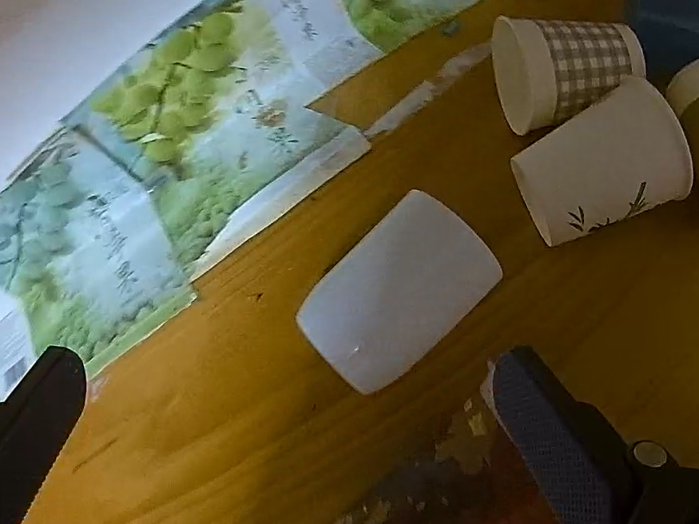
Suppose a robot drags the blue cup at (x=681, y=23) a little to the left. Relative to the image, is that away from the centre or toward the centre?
toward the centre
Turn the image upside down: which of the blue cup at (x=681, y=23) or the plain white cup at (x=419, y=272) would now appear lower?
the blue cup
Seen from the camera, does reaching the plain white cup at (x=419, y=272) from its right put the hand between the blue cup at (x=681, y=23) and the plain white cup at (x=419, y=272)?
yes
